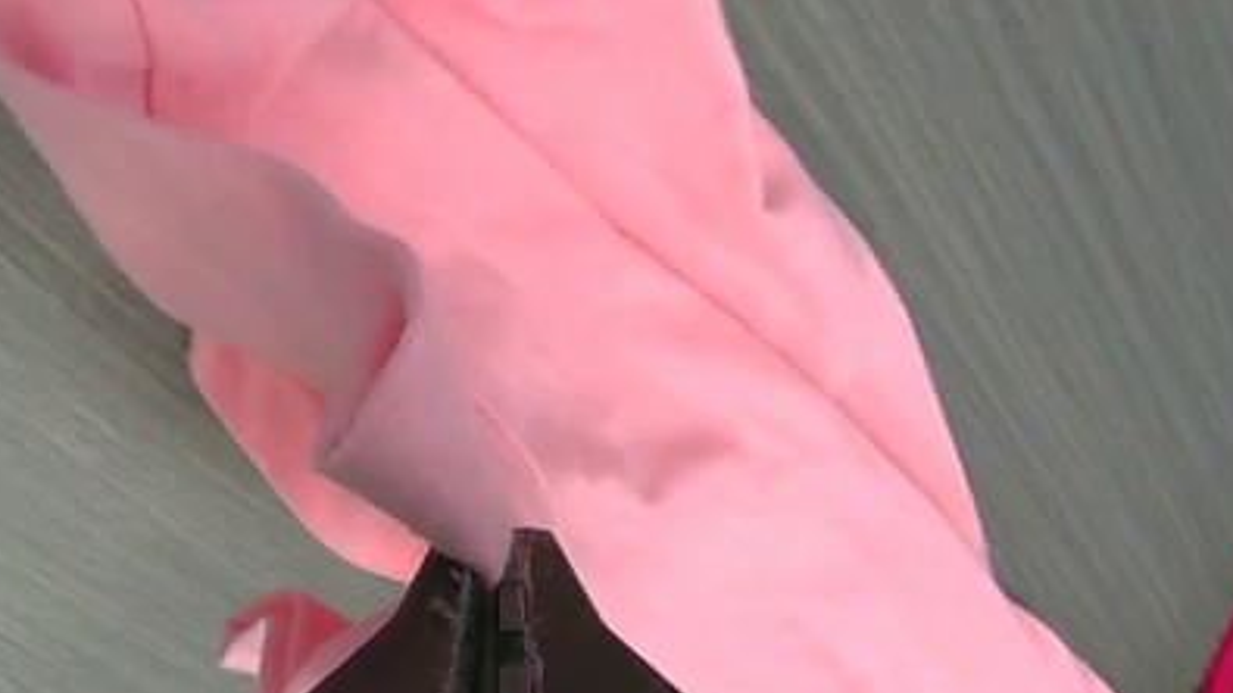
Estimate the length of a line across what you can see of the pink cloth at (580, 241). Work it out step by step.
Actual size ≈ 16.6 cm
Opposite edges: (223, 419), (783, 141)
Size in pixels = √((783 − 223)² + (419 − 141)²) = 625 px
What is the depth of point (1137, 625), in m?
0.534
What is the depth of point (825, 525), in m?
0.391
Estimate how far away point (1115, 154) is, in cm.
42.5
